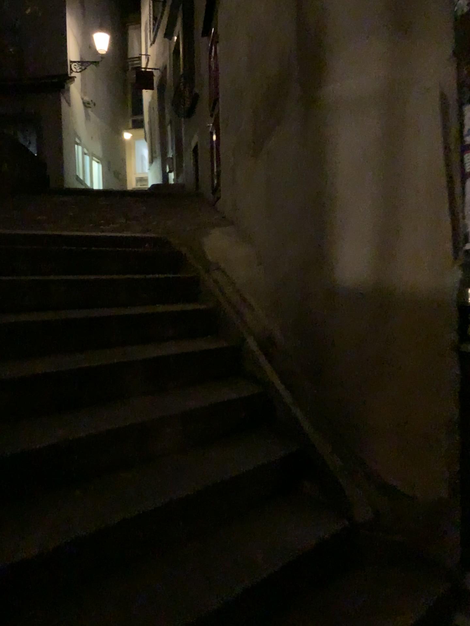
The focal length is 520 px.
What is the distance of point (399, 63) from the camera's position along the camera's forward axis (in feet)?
6.92

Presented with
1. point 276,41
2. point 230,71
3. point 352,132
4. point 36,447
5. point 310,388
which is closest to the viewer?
point 36,447

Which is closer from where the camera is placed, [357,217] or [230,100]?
[357,217]

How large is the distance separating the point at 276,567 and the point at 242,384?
1.08 metres

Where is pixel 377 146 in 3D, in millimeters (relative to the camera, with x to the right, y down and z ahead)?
(587, -655, 2135)

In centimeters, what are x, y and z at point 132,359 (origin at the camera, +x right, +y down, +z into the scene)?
(-50, 26, 253)

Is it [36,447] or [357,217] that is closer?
[36,447]

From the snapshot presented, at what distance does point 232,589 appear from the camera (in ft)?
5.13

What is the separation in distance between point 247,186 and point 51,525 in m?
2.96

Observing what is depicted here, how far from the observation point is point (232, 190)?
4508mm

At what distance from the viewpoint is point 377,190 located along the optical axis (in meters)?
2.13

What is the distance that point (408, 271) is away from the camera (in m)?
2.07

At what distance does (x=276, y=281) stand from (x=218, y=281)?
46cm

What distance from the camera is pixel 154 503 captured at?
5.76 ft

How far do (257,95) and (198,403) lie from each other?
7.36 ft

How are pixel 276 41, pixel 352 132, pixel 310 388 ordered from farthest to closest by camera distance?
pixel 276 41, pixel 310 388, pixel 352 132

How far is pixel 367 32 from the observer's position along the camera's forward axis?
7.07 ft

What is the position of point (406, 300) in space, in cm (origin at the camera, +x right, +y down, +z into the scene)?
(69, -2, 207)

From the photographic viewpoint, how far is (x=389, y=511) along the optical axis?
2.06 metres

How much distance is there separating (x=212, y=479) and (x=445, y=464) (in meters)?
0.88

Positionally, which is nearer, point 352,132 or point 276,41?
point 352,132

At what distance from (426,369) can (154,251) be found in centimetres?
222

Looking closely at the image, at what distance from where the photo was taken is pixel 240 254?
12.2 ft
